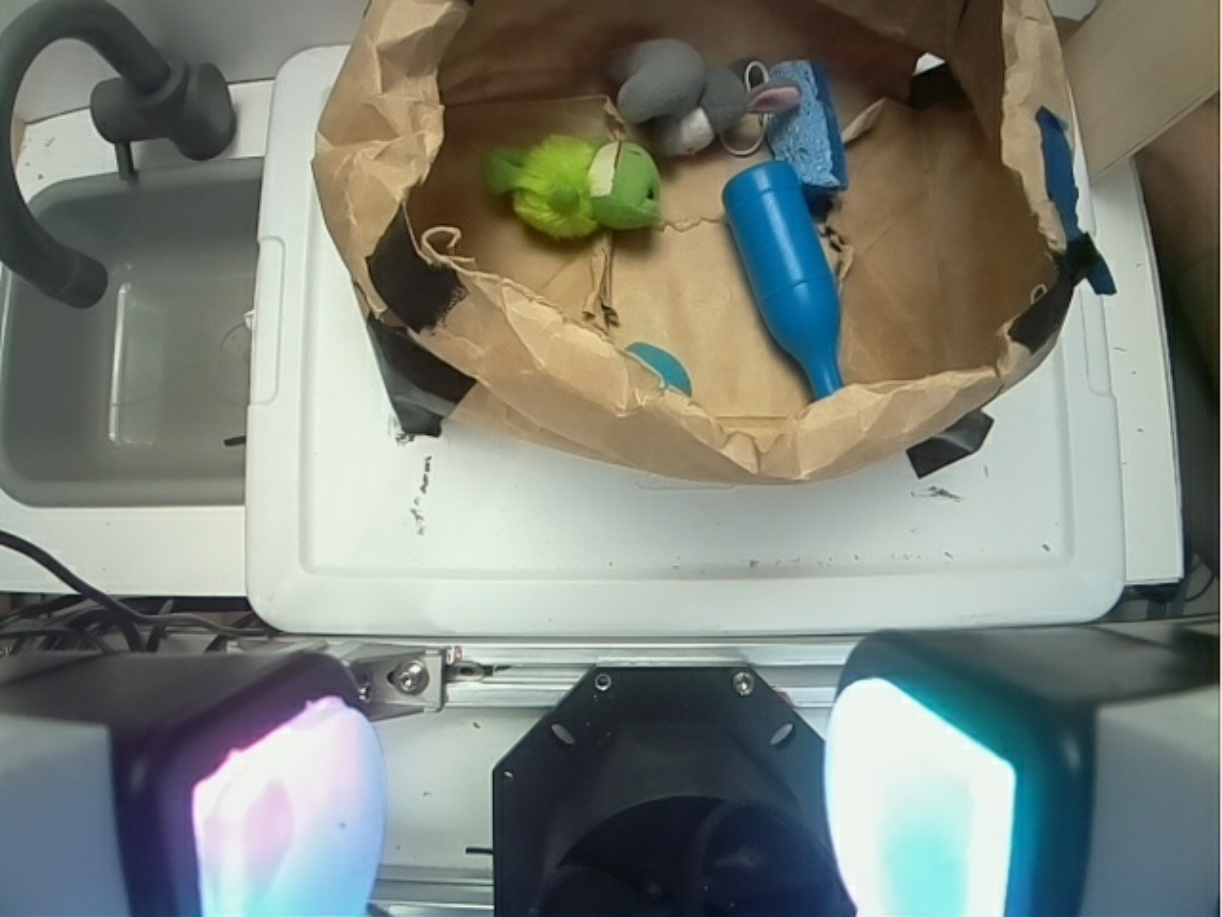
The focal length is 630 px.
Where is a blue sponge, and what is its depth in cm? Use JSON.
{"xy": [806, 119], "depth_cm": 26.1}
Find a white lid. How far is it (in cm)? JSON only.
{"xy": [667, 545], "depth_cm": 27.5}
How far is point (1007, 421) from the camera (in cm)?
27.7
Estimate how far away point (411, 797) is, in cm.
27.1
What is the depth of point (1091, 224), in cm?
28.4
